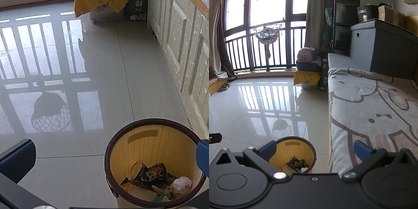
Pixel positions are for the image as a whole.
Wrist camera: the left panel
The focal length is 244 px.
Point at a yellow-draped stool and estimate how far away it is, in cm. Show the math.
Location: (100, 1)
Opposite edges: (74, 2), (127, 2)
Apparent span = 127 − 74 = 53 px
Physical span ≈ 33.4 cm
Depth = focal length × physical span / apparent span = 244 × 33.4 / 53 = 153.8 cm
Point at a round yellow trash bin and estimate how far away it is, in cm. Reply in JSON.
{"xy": [149, 140], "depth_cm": 66.8}
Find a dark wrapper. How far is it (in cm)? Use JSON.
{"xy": [154, 175], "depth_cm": 67.4}
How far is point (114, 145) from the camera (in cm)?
58.5
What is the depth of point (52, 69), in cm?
126.3
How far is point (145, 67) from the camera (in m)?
1.236
